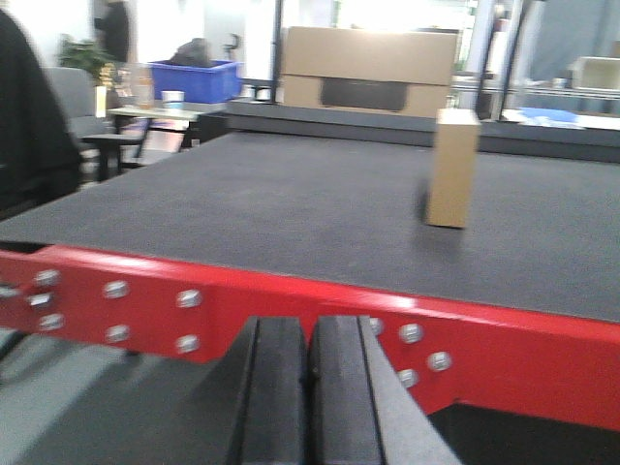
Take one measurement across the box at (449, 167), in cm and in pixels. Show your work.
Actual span ~ 4.8 cm
Edge pixels: (434, 165), (472, 170)
Apparent span = sqrt((472 - 434)**2 + (170 - 165)**2) = 38 px
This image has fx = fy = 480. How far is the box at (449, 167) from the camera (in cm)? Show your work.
Distance = focal length * actual span / apparent span = 480 * 4.8 / 38 = 60.6 cm
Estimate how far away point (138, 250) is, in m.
0.511
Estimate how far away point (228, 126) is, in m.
1.309
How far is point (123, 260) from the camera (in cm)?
48.5
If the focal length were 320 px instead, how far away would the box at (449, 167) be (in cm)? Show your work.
Distance = focal length * actual span / apparent span = 320 * 4.8 / 38 = 40.4 cm
